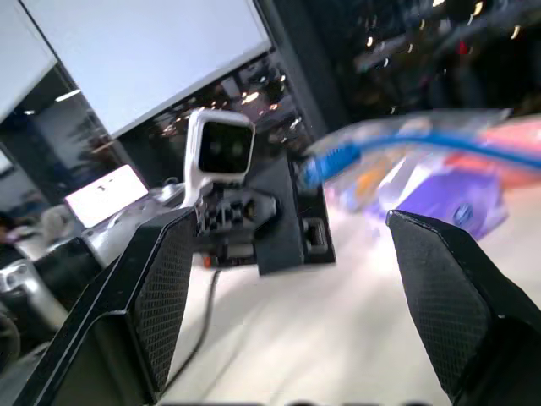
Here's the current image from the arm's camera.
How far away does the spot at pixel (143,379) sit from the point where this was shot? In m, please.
The camera is 0.067 m from the spot at pixel (143,379).

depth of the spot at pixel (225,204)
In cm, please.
It's roughly 21.4 cm from the lens.

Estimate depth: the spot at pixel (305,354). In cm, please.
32.0 cm, roughly.

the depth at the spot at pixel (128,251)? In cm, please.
7.2 cm, roughly.

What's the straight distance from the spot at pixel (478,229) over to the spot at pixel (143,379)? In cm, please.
It comes to 39.5 cm.

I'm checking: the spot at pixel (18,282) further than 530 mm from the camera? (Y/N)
N.

